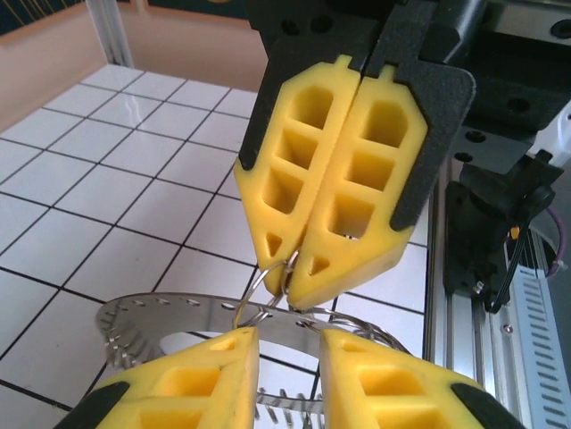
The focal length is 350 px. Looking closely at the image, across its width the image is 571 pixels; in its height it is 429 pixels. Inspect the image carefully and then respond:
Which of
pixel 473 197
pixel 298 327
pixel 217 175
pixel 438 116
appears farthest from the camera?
pixel 217 175

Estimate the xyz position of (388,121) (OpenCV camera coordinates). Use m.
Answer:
(0.027, -0.025, 0.092)

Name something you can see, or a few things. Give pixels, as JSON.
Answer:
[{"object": "keyring", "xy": [255, 283]}]

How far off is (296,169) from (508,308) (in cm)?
41.6

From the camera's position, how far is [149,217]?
1.554ft

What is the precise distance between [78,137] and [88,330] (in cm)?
36.6

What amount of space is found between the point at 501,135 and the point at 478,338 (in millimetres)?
334

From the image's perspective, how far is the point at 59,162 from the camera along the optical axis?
21.40 inches

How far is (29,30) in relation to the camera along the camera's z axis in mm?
627

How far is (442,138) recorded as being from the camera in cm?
8.2

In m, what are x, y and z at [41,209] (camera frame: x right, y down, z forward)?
(-0.330, -0.009, 0.476)

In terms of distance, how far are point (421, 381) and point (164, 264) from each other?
1.305 feet

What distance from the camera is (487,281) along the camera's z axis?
0.41m

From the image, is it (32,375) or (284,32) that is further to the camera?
(32,375)

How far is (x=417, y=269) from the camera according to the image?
17.06 inches

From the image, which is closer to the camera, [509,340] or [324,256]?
[324,256]

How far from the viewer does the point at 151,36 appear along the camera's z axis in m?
0.77

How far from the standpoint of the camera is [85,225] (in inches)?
18.14
